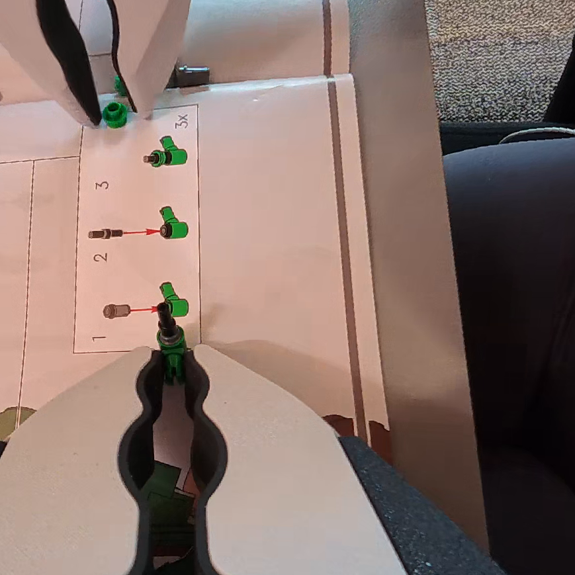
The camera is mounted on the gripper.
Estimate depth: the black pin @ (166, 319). about 5.3 inches
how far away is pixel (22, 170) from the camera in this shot about 6.6 inches
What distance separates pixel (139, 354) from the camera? about 4.6 inches
